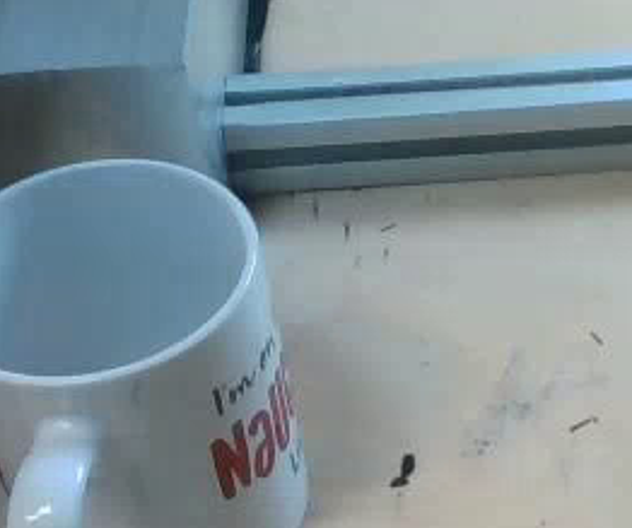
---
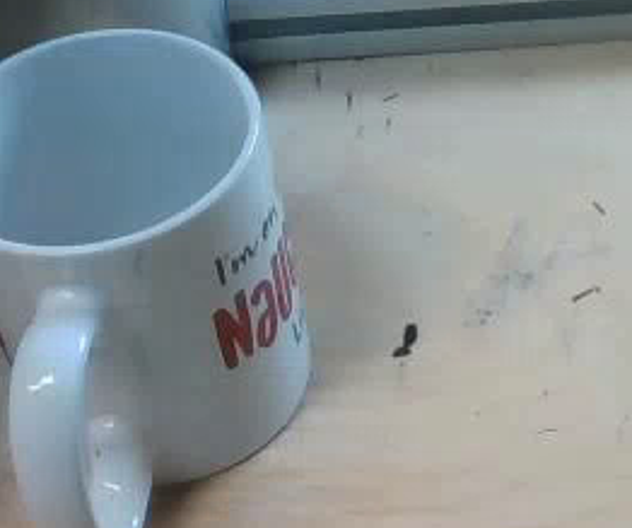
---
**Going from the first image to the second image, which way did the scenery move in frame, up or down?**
Up.

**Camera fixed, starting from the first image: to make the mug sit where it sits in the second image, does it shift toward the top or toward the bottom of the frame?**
Toward the top.

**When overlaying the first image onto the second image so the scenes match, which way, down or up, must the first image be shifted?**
Up.

